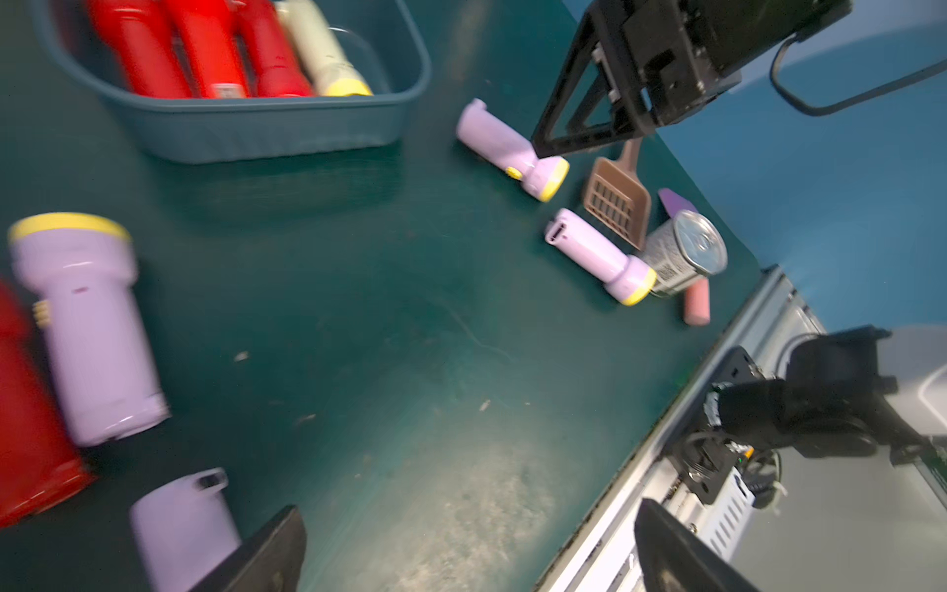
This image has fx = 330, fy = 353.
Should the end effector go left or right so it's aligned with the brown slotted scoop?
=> right
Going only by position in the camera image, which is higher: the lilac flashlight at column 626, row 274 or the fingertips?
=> the lilac flashlight at column 626, row 274
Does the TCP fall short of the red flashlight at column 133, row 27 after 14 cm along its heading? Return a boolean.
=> true
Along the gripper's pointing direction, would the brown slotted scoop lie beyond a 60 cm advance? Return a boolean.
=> false
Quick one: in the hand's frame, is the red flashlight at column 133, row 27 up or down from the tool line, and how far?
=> 14.7 cm up
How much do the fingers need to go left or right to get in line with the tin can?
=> 22.2 cm right
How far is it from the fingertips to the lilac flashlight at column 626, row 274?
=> approx. 30.4 cm
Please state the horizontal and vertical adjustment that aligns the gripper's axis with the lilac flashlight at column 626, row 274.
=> 16.1 cm right; 3.6 cm down
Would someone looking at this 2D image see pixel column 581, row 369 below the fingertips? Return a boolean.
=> false
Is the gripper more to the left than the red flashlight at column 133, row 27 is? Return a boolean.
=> false
